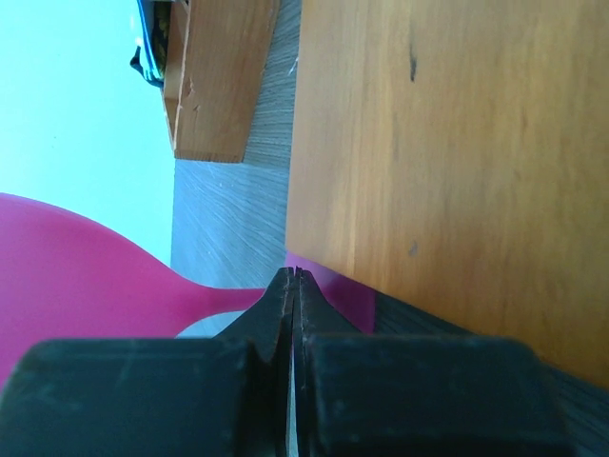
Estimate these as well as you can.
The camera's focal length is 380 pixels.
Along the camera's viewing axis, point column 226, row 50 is 215 millimetres out.
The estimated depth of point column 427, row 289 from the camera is 79 millimetres.
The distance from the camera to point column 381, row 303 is 123 millimetres.
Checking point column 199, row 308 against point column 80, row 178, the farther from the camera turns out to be point column 80, row 178.
